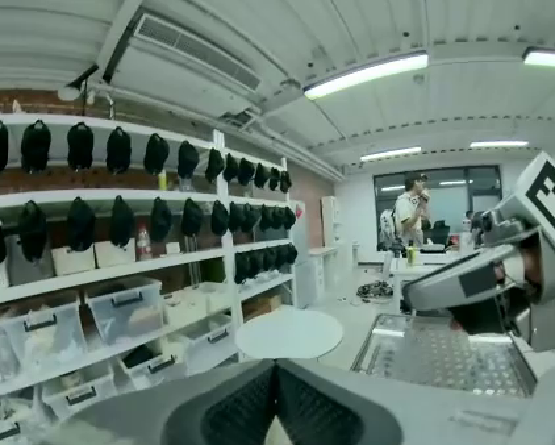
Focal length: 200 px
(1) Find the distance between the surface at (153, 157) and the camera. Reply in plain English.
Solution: Estimated at 3.6 ft.
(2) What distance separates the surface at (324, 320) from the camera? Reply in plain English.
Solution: 2.9 ft or so.
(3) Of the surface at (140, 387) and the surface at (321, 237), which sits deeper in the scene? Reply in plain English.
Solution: The surface at (321, 237) is further away.
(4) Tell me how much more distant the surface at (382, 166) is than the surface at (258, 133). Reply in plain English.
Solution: 7.1 ft.
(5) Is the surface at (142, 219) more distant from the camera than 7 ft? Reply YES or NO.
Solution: NO
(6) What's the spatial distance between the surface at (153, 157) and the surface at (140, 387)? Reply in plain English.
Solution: Approximately 4.5 ft.
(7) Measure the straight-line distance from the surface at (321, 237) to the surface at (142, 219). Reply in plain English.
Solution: My estimate is 12.6 ft.
